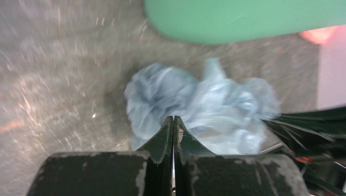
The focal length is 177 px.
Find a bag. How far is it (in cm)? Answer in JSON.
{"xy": [212, 98], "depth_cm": 22.3}
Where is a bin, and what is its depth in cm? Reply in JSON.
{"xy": [244, 21], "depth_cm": 17.4}
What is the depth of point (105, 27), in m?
0.245
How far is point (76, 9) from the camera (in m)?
0.226
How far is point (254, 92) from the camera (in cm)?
26.5
